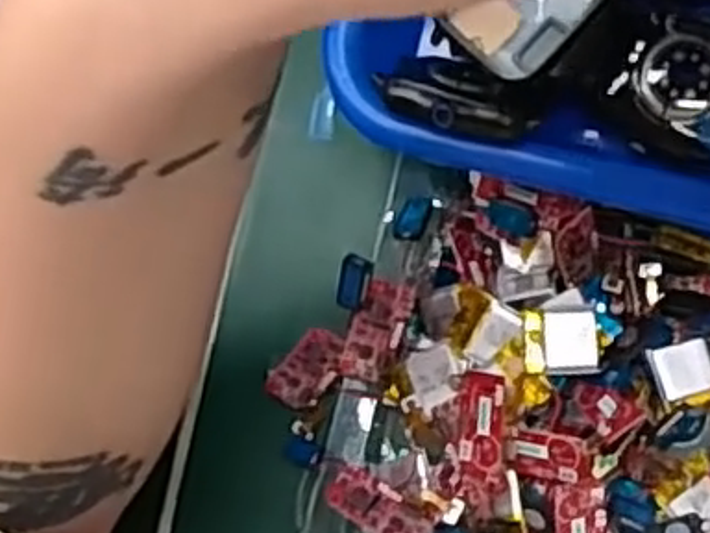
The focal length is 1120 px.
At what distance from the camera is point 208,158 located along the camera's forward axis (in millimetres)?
197

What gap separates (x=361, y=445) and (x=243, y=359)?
5.5 cm

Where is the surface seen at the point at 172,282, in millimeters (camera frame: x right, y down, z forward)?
(-36, 4, 236)

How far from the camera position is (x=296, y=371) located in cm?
33.0

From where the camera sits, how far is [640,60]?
0.303 metres

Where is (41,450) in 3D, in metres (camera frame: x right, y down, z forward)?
(-0.068, 0.041, 0.255)

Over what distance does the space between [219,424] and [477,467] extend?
9.7 cm

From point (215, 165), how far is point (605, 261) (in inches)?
5.88

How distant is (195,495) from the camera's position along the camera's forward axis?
1.168 feet

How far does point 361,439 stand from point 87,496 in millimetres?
84

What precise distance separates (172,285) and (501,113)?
0.343 feet

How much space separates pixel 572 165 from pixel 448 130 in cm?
3.6

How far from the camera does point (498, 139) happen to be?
29.7 centimetres

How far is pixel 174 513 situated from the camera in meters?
0.355

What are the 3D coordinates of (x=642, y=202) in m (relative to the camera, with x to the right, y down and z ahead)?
(0.080, -0.018, 0.308)

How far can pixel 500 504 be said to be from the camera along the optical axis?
302 millimetres

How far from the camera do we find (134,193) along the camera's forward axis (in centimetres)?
18.9

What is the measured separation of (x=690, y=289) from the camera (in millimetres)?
313
